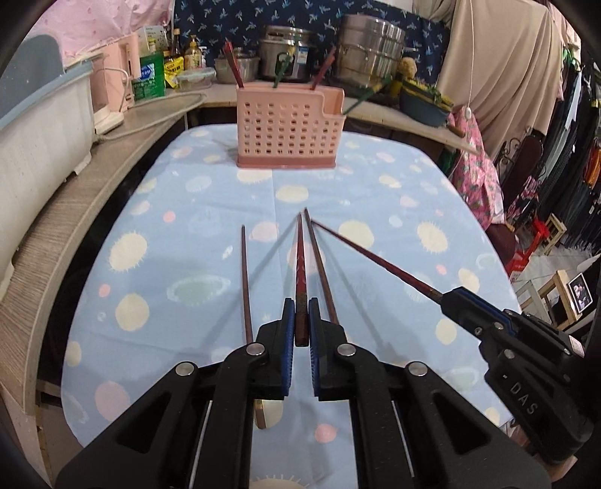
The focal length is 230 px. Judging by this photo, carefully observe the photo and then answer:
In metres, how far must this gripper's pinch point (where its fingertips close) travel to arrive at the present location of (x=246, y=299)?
0.124

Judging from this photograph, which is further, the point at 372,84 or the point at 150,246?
the point at 372,84

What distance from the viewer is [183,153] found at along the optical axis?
0.412m

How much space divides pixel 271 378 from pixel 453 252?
1.209ft

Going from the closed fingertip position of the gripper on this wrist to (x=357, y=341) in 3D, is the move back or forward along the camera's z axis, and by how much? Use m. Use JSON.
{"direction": "forward", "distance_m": 0.091}

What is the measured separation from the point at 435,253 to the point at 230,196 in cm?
33.0

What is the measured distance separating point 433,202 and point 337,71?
28.51 inches

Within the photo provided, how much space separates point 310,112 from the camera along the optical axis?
0.334 meters

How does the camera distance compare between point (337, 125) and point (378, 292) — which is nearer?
point (378, 292)

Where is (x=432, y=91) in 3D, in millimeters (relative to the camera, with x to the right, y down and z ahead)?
(485, -564, 616)

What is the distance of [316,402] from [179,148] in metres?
0.517

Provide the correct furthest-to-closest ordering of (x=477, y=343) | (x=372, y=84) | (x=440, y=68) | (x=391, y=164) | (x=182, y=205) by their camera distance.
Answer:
(x=440, y=68), (x=372, y=84), (x=391, y=164), (x=182, y=205), (x=477, y=343)

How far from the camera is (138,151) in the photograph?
12.05 inches

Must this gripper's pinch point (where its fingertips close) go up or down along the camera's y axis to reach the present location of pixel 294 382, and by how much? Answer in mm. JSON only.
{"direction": "down", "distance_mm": 95}

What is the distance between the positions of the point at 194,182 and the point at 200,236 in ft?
0.416

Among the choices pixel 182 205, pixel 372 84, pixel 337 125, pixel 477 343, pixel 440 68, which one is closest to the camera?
pixel 477 343

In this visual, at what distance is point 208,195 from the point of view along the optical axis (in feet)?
1.105

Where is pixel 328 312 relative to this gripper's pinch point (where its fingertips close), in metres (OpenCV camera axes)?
(0.030, 0.039, 0.108)

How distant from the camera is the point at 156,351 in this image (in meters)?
0.183

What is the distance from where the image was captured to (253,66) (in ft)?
2.342

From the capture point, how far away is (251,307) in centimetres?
23.4

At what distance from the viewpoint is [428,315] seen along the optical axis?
0.812 ft

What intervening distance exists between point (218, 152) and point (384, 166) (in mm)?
353

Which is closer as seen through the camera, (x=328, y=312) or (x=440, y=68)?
(x=328, y=312)

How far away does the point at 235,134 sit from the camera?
488 mm

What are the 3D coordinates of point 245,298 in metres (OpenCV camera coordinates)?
(-0.060, 0.058, 0.239)

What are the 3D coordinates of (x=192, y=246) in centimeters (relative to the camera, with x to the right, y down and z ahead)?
(-13.9, 0.3, 27.2)
